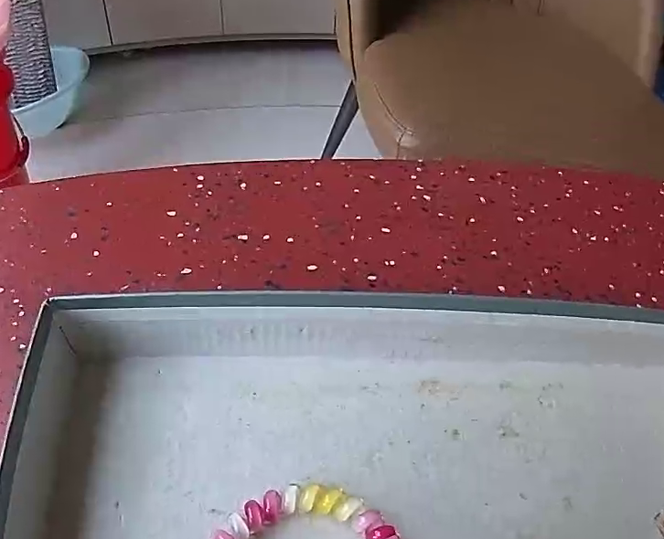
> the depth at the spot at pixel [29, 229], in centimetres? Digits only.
23.9
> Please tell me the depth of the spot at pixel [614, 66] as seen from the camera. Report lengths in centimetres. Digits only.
74.9
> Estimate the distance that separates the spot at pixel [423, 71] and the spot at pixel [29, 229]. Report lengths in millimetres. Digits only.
496
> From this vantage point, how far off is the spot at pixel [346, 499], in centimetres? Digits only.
16.3
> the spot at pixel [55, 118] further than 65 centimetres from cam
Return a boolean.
True
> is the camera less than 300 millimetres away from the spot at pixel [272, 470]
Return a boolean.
True
